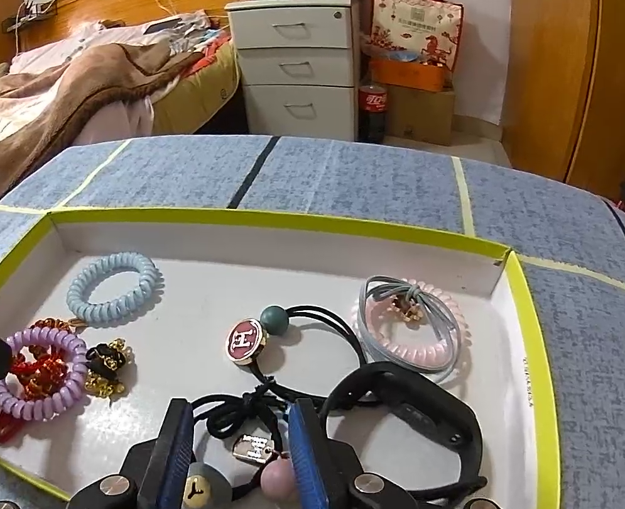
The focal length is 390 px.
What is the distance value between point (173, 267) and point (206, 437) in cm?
10.6

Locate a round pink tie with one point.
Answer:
(245, 338)

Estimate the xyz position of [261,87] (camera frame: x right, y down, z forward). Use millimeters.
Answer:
(-150, -576, 1238)

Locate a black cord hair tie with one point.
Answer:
[235, 414]

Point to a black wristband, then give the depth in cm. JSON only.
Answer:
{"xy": [421, 414], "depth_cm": 13.2}

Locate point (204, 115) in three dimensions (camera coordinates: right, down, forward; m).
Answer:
(-0.306, -0.429, 1.088)

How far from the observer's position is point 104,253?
219mm

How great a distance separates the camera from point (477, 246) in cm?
18.0

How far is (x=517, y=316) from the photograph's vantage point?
0.157m

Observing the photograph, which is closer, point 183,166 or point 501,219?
point 501,219

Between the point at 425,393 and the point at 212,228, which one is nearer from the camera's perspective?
the point at 425,393

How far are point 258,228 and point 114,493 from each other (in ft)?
0.495

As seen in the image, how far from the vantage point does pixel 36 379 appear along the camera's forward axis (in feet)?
0.446

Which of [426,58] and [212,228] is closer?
[212,228]

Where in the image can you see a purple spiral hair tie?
(64, 396)

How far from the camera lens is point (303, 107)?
1267 mm

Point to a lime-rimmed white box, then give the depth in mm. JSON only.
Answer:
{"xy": [536, 333], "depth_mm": 138}

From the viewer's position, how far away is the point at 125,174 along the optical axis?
0.302 meters

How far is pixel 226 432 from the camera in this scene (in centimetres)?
13.2

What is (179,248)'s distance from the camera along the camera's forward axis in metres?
0.210

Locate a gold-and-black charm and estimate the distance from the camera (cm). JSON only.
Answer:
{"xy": [107, 363], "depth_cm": 14.6}

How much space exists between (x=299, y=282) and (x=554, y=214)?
20.7 cm

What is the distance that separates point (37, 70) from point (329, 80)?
1.304 m
